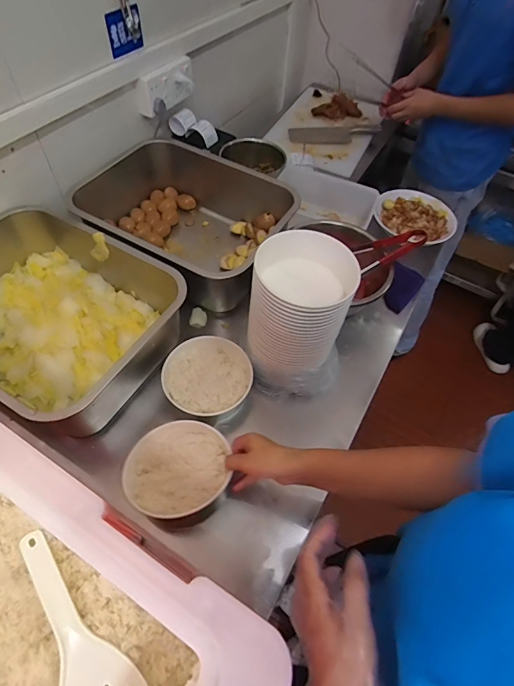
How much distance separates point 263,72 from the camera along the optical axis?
156.8 cm

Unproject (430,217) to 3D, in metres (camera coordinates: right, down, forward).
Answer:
(0.447, -0.322, 0.988)

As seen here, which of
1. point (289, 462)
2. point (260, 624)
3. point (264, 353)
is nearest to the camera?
point (260, 624)

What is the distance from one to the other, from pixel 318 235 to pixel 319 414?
342 mm

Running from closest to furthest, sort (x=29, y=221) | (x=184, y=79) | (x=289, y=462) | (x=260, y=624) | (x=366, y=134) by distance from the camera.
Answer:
1. (x=260, y=624)
2. (x=289, y=462)
3. (x=29, y=221)
4. (x=184, y=79)
5. (x=366, y=134)

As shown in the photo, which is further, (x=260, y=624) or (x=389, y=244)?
(x=389, y=244)

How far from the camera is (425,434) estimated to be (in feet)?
4.976

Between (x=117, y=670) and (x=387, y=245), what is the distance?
2.764ft

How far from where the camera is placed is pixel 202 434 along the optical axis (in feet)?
2.064

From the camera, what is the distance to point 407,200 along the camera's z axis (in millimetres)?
1021

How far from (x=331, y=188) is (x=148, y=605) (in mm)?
1010

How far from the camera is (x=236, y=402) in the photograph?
69.1 centimetres

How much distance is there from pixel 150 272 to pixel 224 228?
339mm

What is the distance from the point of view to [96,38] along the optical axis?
2.568 feet

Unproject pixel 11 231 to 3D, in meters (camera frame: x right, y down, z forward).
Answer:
(-0.496, -0.224, 0.774)

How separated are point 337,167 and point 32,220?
3.085 feet

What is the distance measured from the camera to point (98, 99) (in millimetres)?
871

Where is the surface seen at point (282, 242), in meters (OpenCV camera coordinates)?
(0.042, -0.165, 0.628)

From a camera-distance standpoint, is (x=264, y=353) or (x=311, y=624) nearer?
(x=311, y=624)

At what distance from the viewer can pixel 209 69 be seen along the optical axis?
5.503ft

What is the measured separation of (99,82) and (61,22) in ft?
0.449

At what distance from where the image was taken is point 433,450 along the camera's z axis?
0.444 meters

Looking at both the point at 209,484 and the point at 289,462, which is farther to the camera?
the point at 209,484
